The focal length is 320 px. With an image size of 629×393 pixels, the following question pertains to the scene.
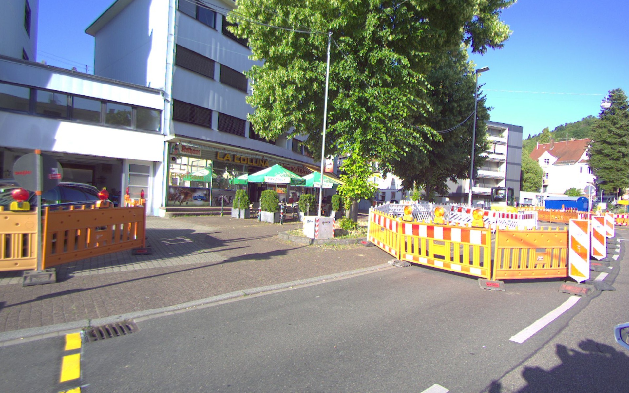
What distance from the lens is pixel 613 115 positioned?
206ft

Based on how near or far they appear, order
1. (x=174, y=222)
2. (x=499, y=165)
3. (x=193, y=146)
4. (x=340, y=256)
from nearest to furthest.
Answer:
(x=340, y=256) → (x=174, y=222) → (x=193, y=146) → (x=499, y=165)

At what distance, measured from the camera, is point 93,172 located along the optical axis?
22.5 m

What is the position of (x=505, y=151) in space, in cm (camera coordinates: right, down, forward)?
(3208, -777, 5498)

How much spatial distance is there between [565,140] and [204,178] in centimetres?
8306

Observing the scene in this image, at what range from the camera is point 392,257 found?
26.3 feet

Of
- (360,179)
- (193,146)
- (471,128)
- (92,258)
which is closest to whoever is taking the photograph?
(92,258)

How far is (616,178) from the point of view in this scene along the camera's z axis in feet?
204

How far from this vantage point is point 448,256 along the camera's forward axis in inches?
351

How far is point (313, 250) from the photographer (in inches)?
344

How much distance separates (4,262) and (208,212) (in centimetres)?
1206

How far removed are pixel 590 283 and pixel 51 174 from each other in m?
9.82

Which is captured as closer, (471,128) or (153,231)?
(153,231)

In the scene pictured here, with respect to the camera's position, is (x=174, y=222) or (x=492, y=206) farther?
(x=492, y=206)

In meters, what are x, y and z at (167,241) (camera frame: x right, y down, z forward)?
(-4.06, 1.13, 8.75)

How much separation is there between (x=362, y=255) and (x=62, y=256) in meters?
6.28

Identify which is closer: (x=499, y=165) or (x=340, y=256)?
(x=340, y=256)

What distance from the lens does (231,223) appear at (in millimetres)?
13461

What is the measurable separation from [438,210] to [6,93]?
69.9ft

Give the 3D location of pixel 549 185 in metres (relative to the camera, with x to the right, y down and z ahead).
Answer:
(50.70, -2.83, 70.39)

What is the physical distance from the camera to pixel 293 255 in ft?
25.5

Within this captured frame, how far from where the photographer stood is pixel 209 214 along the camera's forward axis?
16.9m

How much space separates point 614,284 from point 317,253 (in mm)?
6187
